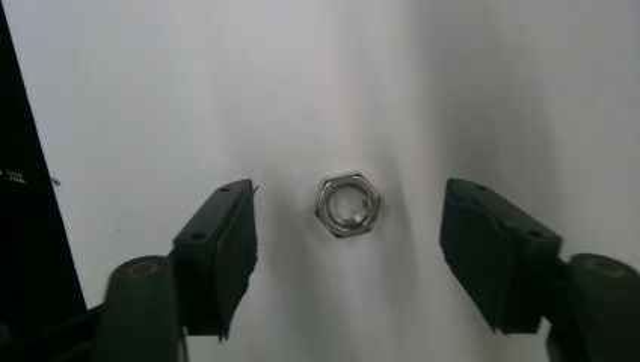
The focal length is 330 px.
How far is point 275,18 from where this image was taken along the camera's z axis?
0.116 m

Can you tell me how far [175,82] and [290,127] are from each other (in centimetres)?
4.4

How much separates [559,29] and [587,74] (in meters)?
0.020

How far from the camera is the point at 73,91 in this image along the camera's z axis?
116 mm

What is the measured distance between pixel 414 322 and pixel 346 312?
0.026 m

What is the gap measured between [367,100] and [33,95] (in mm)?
119

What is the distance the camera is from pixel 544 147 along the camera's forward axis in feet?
0.401

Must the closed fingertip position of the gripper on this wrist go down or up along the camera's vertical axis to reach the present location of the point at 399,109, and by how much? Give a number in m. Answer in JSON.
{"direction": "up", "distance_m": 0.033}

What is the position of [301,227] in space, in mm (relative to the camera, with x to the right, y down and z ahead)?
(-7, 17, 122)

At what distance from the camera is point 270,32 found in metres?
0.117

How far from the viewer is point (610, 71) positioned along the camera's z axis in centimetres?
12.1

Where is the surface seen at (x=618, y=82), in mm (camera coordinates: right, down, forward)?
(111, -37, 121)

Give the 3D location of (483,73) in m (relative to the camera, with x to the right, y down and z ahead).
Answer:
(0.060, -0.040, 0.120)

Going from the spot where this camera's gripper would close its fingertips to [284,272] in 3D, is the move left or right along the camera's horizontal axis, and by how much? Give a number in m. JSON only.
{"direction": "left", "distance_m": 0.022}

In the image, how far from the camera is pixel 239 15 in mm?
116

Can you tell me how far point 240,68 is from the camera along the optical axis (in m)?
0.117

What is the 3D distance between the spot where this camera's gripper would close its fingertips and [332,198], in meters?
0.009

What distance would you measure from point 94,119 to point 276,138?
0.066 metres

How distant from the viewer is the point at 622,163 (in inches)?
4.86

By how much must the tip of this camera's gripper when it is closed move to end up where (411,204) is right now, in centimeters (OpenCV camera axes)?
(2.5, 0.2, 1.0)

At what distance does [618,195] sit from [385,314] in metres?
0.100

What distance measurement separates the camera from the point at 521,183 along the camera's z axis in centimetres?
12.3
